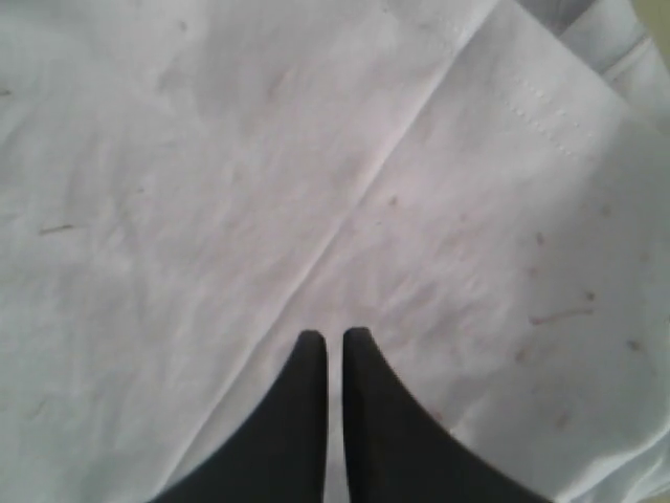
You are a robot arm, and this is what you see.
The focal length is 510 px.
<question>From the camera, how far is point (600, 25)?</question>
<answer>0.152m</answer>
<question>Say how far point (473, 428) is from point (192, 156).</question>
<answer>0.132m</answer>
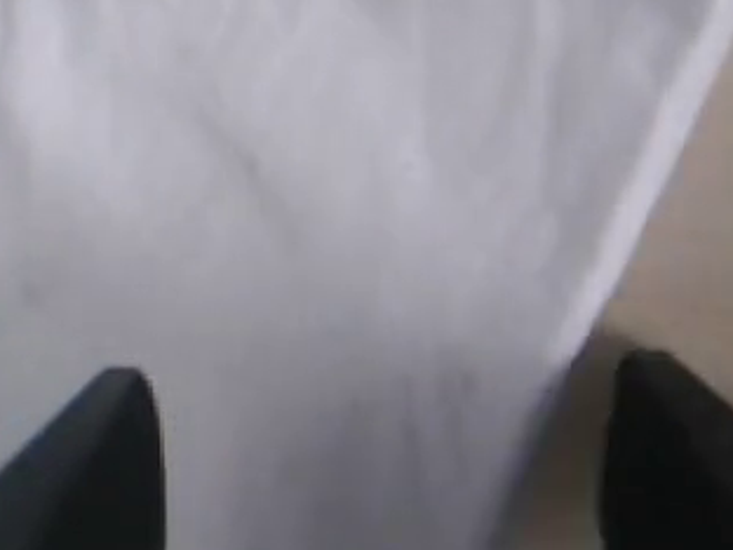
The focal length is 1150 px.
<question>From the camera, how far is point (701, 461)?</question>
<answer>0.096m</answer>
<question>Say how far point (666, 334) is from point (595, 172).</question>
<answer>0.018m</answer>
